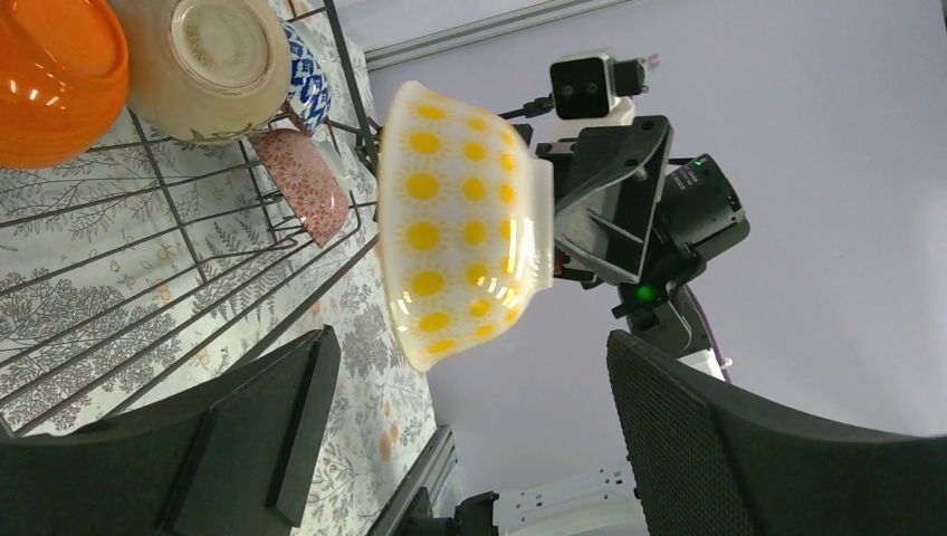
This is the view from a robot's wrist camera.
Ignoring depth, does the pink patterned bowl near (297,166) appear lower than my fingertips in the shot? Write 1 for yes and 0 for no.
0
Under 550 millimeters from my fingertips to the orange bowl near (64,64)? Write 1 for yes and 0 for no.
1
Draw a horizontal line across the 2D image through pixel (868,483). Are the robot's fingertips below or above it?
above
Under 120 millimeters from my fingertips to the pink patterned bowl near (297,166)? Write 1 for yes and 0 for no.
0
